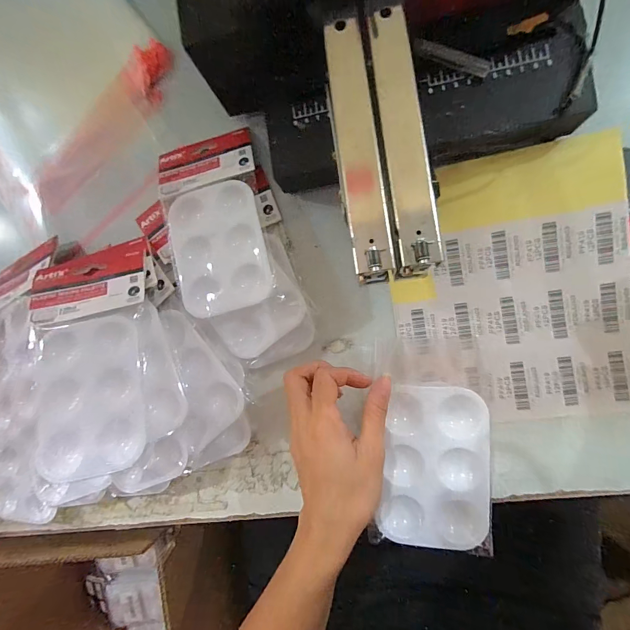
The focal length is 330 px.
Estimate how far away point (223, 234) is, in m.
0.306
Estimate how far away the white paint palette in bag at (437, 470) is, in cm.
26.0
